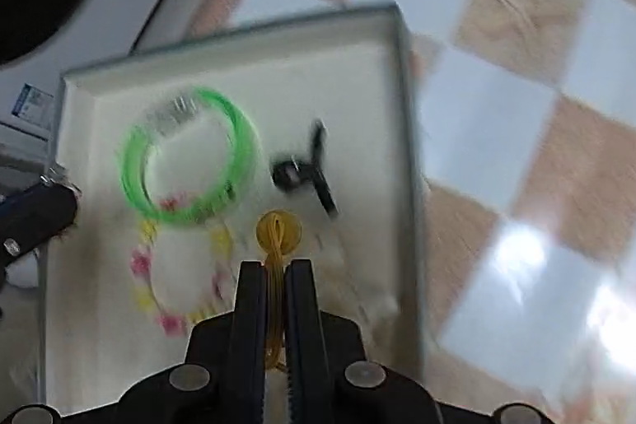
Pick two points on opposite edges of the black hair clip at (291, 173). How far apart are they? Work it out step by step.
Physical size ≈ 2.6 cm
Opposite edges: (271, 176), (322, 169)
Size in pixels = √((322 − 271)² + (176 − 169)²) = 51 px
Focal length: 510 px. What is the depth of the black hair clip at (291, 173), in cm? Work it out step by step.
Depth = focal length × physical size / size in pixels = 510 × 2.6 / 51 = 26.0 cm
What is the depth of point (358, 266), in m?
0.231
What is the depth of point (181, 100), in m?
0.284
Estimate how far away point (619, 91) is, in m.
0.203
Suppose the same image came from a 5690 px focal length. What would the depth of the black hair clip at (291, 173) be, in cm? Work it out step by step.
Depth = focal length × physical size / size in pixels = 5690 × 2.6 / 51 = 290.1 cm
